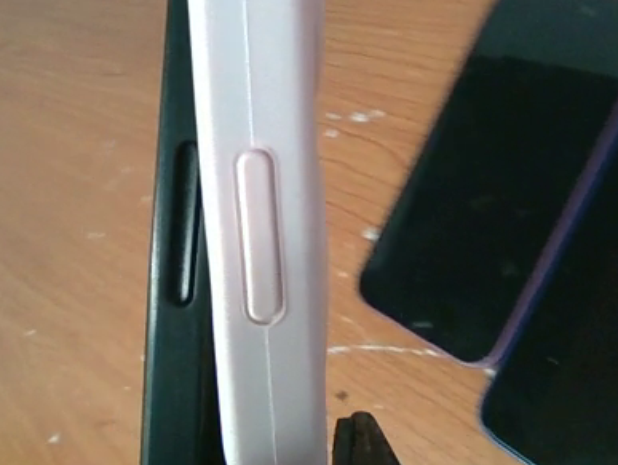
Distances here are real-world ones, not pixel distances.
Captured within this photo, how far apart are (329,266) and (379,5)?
133 millimetres

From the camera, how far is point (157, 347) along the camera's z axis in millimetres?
75

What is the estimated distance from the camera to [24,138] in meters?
0.506

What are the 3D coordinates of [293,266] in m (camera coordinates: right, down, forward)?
(-0.002, 0.003, 0.064)

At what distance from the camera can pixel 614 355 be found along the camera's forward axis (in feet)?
0.660

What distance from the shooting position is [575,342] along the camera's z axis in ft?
0.685

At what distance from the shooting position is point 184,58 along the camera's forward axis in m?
0.075

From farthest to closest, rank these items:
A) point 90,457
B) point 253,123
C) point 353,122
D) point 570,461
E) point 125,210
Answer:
1. point 125,210
2. point 90,457
3. point 353,122
4. point 570,461
5. point 253,123

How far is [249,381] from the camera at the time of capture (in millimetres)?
65

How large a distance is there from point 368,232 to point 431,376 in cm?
7.0

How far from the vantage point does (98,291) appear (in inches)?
15.37

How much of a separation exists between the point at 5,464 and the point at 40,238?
6.03 inches

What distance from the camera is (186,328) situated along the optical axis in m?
0.076

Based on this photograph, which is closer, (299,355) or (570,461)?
(299,355)

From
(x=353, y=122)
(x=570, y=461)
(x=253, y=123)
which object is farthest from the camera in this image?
(x=353, y=122)

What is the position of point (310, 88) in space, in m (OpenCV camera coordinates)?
(0.000, -0.014, 0.061)

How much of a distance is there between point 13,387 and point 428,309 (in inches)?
12.25

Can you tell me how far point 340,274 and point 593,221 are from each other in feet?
0.361

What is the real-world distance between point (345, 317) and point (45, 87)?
0.365 m

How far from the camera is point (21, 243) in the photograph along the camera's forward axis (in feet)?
1.524

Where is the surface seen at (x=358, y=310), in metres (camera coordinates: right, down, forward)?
(0.021, 0.034, 0.273)

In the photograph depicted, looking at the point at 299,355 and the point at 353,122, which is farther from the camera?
the point at 353,122

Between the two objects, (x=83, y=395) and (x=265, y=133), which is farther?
(x=83, y=395)
